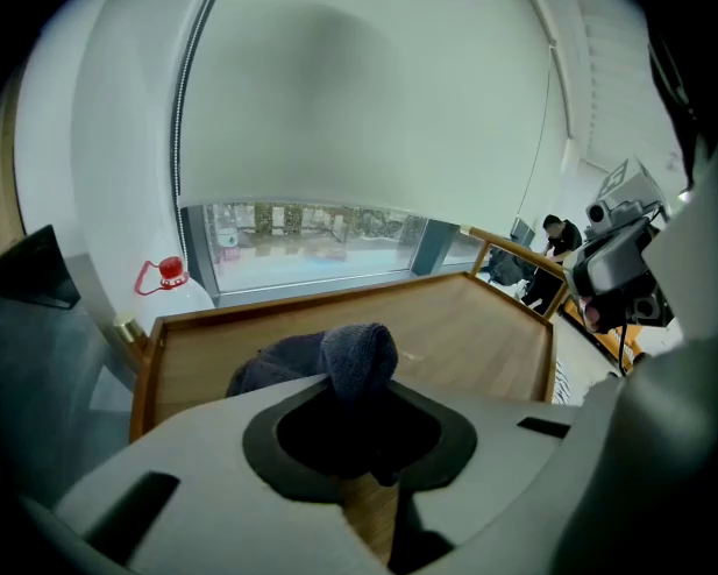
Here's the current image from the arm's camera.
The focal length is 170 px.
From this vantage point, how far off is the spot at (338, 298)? Roughly 247 millimetres from the viewpoint.
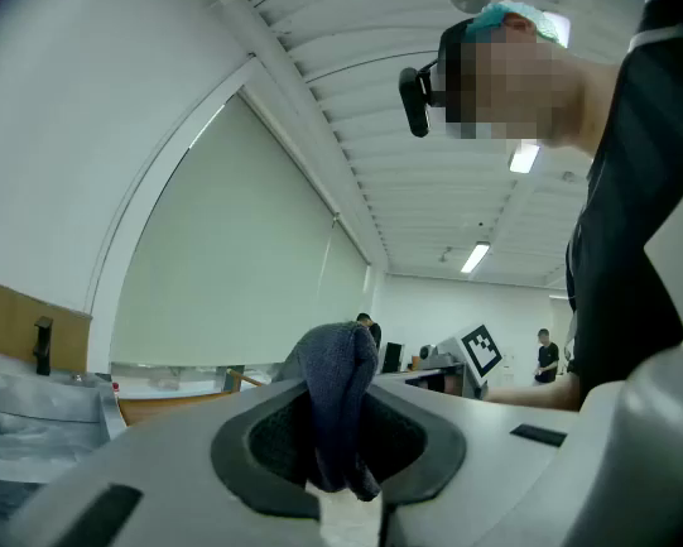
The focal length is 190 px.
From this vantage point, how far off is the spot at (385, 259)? Roughly 4272 millimetres from the viewpoint.
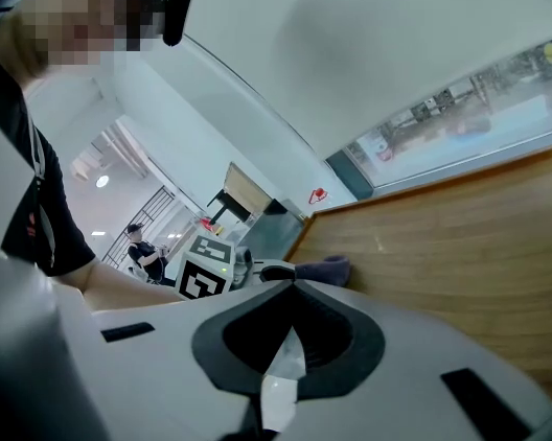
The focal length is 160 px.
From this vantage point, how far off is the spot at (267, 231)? Roughly 493 millimetres from the viewpoint.
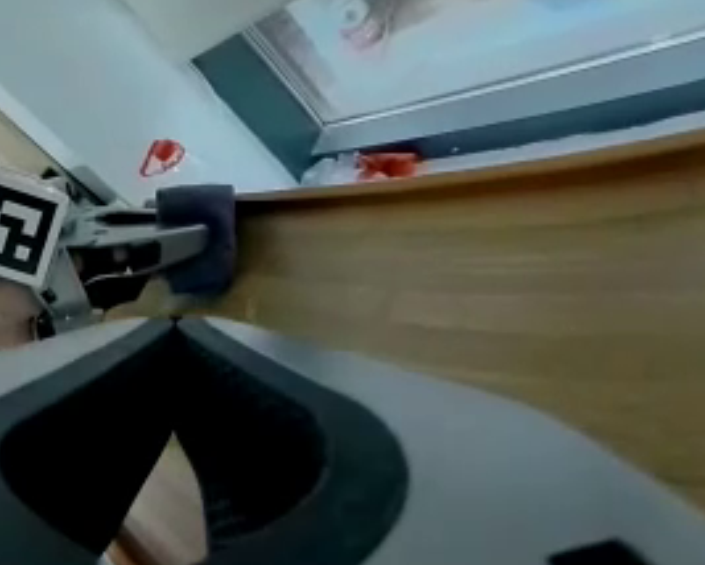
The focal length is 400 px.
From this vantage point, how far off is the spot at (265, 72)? Roughly 636 millimetres from the viewpoint.
